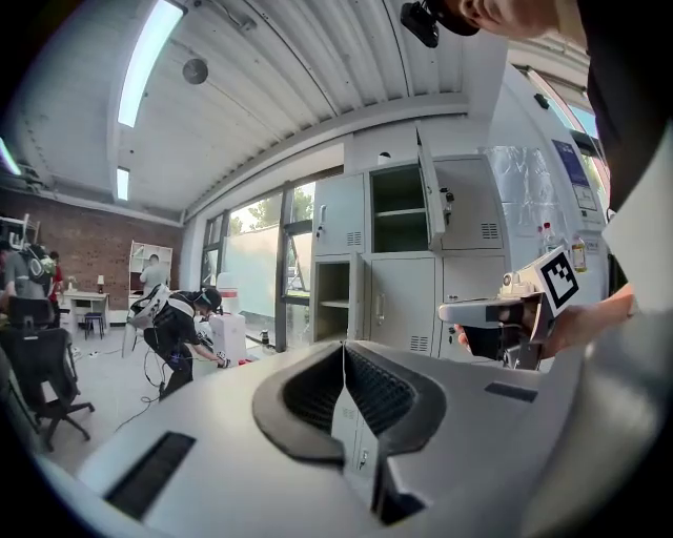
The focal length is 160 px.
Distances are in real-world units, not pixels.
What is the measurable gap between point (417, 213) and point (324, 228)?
468mm

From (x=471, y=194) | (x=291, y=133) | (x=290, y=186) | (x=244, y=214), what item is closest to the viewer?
(x=471, y=194)

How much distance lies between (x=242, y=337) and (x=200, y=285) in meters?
2.460

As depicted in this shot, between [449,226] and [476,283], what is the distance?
252mm

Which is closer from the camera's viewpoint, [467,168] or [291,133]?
[467,168]

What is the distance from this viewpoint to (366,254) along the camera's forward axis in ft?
2.314

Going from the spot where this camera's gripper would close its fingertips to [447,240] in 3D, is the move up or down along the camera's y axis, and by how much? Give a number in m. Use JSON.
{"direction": "up", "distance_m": 0.160}

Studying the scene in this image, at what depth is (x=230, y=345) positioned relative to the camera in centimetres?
139.3

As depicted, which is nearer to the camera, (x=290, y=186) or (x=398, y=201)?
(x=398, y=201)

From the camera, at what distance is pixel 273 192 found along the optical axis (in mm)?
2145

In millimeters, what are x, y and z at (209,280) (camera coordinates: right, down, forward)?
(-2713, 289, 2802)

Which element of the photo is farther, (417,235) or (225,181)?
(225,181)

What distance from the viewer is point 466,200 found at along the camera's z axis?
1.769 feet

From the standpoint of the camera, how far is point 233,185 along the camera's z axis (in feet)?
6.889

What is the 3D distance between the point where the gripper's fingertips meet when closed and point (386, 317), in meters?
0.589

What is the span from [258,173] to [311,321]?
217.1cm

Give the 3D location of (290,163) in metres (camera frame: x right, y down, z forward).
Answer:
(-0.570, -1.224, 1.650)

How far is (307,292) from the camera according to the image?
5.876 feet

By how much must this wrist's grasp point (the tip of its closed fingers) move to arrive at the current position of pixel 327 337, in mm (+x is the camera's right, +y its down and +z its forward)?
(-71, 342, 722)

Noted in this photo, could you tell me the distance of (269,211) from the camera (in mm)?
2162

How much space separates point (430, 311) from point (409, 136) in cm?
148.1

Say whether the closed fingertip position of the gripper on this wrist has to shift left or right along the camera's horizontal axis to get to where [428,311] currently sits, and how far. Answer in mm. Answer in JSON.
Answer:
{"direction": "right", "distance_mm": 349}

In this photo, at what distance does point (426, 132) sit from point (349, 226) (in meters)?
1.258

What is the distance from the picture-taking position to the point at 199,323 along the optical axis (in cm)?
234.1

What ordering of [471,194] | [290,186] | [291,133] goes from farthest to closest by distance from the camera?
[290,186], [291,133], [471,194]

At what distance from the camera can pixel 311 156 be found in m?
1.553

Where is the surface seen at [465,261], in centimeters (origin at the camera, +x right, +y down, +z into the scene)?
(49.7, -2.1, 53.0)
